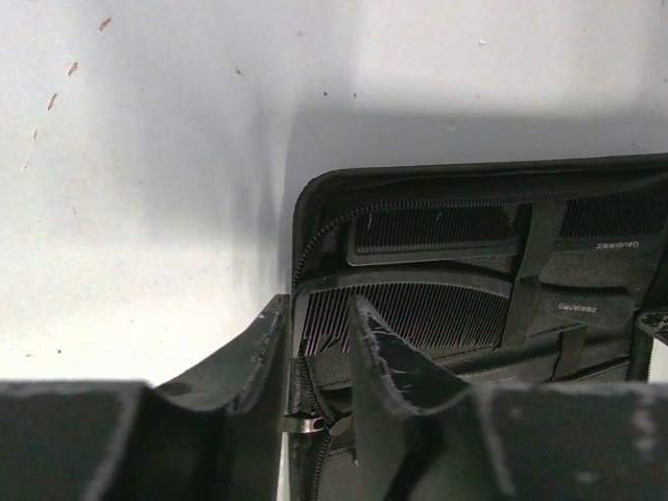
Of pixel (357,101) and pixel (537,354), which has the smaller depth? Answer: Pixel (357,101)
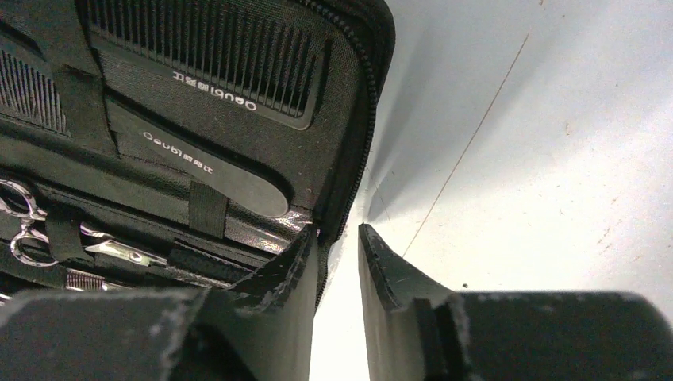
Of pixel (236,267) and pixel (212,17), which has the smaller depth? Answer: Pixel (212,17)
